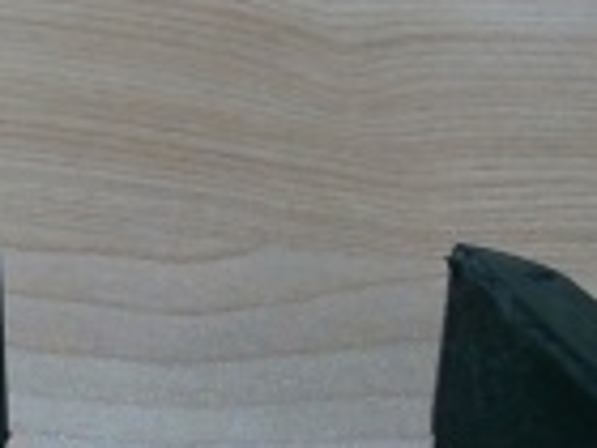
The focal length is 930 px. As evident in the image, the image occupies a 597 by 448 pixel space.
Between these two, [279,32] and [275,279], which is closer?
[275,279]

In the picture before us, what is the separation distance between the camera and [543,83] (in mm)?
186

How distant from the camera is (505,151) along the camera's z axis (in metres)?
0.18

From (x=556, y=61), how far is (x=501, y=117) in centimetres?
1.8

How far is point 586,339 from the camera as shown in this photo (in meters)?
0.08

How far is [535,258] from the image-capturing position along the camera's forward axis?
16.7cm

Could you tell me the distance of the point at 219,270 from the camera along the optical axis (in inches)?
6.17

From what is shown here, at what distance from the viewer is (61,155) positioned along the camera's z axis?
0.542ft

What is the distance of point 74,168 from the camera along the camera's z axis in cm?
16.4

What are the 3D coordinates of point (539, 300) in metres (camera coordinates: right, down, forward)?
(0.022, 0.007, 0.090)

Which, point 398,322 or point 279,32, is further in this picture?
point 279,32

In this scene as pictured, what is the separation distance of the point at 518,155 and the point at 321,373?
0.06 meters

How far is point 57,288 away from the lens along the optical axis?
15.1 cm

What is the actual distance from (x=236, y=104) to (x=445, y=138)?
0.04 metres

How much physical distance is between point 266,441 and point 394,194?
0.169 ft

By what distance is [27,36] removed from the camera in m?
0.18

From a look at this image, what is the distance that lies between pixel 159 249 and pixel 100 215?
1.3cm

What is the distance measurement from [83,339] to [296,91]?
0.209 feet

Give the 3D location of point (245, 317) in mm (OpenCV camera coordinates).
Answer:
(-9, 15, 153)

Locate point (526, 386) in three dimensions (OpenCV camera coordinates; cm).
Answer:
(2.0, 1.4, 8.6)
